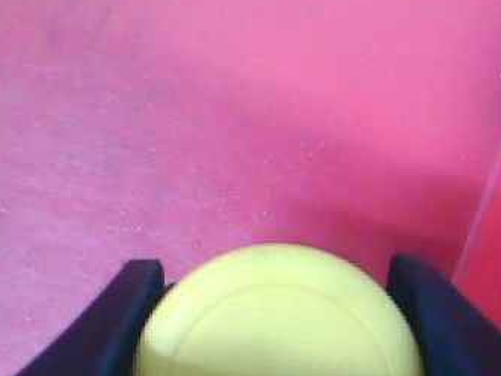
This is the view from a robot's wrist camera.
I need to move sideways to line up with the red tray, and the move is 26 millimetres left.
The fingertips would come level with the red tray after a forward move of 101 millimetres.
